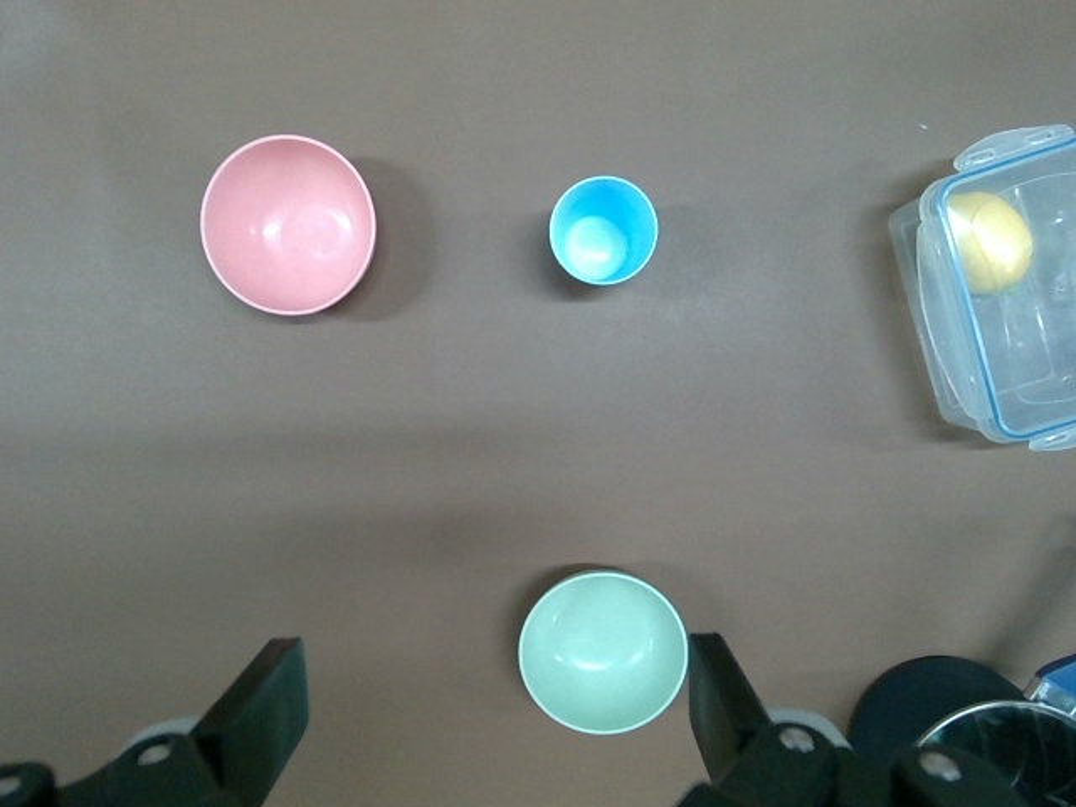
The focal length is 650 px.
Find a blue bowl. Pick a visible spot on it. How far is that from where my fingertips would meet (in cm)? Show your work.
Where the fingertips would meet: pixel (499, 643), depth ≈ 16.4 cm
Blue bowl: pixel (602, 222), depth ≈ 53.4 cm
Forward = object depth - fingertip depth = 53.4 - 16.4 = 37.0 cm
Right of the fingertips ≈ 6.0 cm
Down from the fingertips ≈ -21.0 cm
Total distance = sqrt(forward^2 + right^2 + down^2) = sqrt(37.0^2 + 6.0^2 + (-21.0)^2) = 43.0 cm
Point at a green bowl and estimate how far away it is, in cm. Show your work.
Pixel: (602, 643)
Opposite edges: (602, 572), (602, 733)
Span in the image = 733 - 572 = 161 px
True span ≈ 12.9 cm
Depth = focal length * true span / span in the image = 650 * 12.9 / 161 = 52.1 cm
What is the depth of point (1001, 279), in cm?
50.3
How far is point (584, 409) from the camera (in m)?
0.56
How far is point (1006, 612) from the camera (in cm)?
56.1
